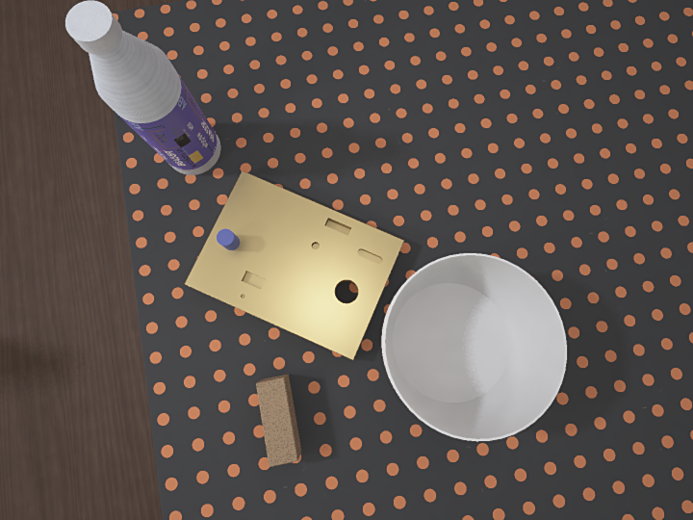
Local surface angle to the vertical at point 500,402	16 deg
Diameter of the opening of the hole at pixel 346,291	2.4 cm
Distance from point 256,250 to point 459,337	22.4 cm
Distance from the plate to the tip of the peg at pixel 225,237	2.4 cm
